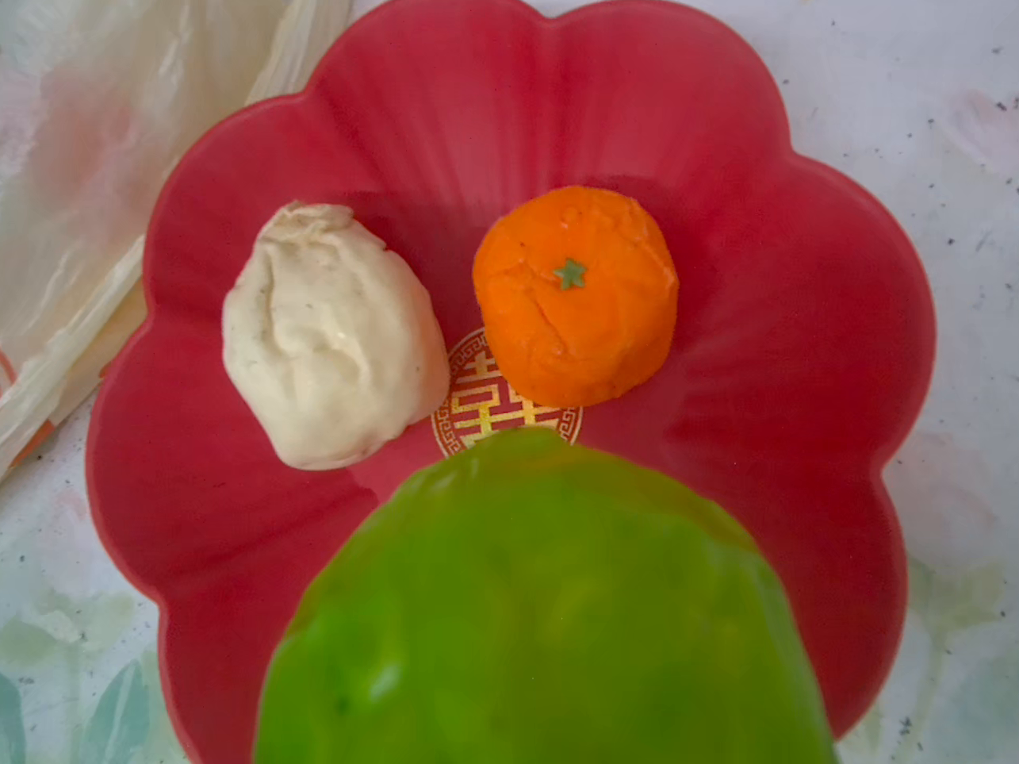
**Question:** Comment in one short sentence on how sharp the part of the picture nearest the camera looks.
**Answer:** The large object nearest the camera is blurry and out of focus.

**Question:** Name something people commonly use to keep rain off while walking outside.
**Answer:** An umbrella

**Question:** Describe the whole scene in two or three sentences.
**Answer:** A red flower-shaped dish with a gold emblem in its centre sits on a pale, floral-patterned surface. A wrinkled cream-coloured item and an orange fruit-like item with a small green star-shaped mark rest in the dish, while a large glossy green object fills the bottom foreground. A crumpled translucent plastic bag lies at the upper left.

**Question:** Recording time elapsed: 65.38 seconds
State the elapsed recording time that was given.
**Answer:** The elapsed recording time is 65.38 seconds.

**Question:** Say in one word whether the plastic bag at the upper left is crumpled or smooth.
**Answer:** Crumpled

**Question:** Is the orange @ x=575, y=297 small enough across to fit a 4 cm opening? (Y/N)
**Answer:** N

